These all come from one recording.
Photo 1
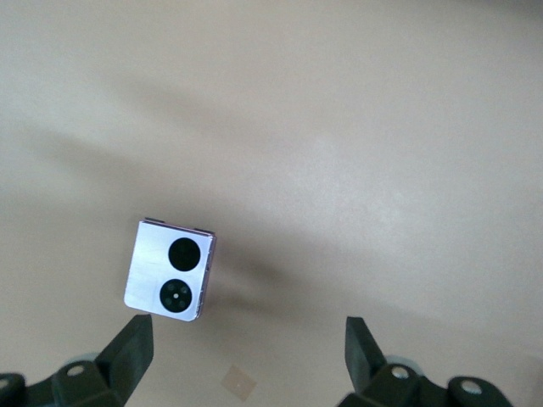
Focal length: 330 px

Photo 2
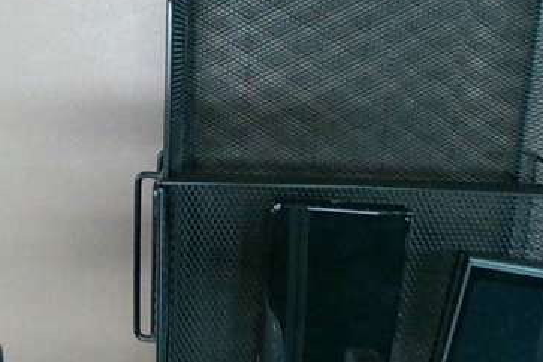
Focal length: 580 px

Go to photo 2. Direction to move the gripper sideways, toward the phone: right.
